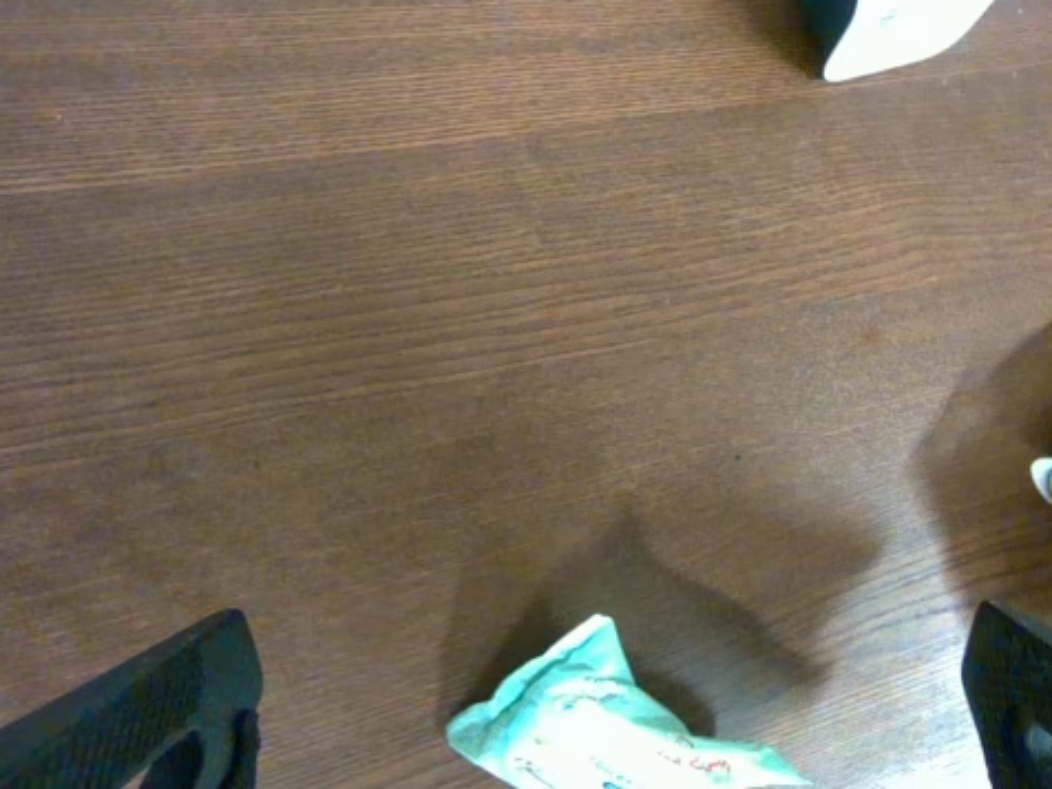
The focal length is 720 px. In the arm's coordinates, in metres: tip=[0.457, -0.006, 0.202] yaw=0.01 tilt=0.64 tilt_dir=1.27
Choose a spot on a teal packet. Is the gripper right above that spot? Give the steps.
Teal packet: pixel (573, 730)
Going straight down, the gripper lands at: (500, 546)
Gap right in the image ~ 0.025 m
Gap up in the image ~ -0.063 m
Image right, in the arm's axes = (cos(yaw), sin(yaw)) = (cos(0.01), sin(0.01)) = (1.000, 0.010)
Image up, in the arm's axes = (-sin(yaw), cos(yaw)) = (-0.010, 1.000)
Move = gap right * image right + gap up * image up = 0.025 * (1.000, 0.010) + (-0.063) * (-0.010, 1.000) = (0.026, -0.063) m
Goal = tip + move = (0.457, -0.006) + (0.026, -0.063) = (0.483, -0.069) m
Length of the move = sqrt(0.026**2 + (-0.063)**2) = 0.068 m
Lined up (within 0.02 m)? 0.068 >= 0.02, so no
